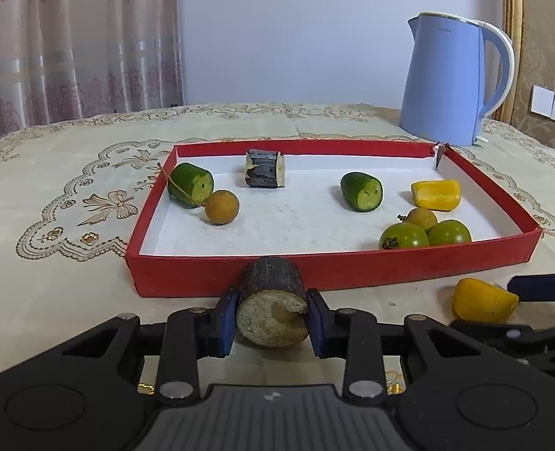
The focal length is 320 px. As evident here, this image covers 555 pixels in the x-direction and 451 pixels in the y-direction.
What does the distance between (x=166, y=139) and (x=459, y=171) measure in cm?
39.6

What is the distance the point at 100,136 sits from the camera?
1.541 feet

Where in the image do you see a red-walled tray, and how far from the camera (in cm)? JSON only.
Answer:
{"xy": [361, 269], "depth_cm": 18.7}

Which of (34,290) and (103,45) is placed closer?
(34,290)

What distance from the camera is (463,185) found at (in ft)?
1.043

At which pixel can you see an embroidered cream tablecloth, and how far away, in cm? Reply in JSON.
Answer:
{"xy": [59, 197], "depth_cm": 29.3}

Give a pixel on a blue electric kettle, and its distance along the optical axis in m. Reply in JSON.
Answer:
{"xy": [451, 77], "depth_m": 0.441}

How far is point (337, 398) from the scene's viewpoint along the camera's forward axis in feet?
0.193

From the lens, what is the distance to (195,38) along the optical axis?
115.6 centimetres

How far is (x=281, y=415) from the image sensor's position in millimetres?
54

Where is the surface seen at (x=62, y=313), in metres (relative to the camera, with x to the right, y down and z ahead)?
(-0.135, 0.057, 0.166)

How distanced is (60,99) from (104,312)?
38.06 inches

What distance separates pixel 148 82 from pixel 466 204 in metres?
1.249

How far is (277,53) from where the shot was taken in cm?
111.9

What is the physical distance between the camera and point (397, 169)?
360 millimetres

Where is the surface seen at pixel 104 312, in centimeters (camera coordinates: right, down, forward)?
(-10.6, 5.4, 17.2)

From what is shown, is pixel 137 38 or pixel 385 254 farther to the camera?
pixel 137 38

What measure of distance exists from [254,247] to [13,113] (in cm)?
88.9

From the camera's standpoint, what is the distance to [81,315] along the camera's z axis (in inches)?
6.58

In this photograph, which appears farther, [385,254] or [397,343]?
[385,254]
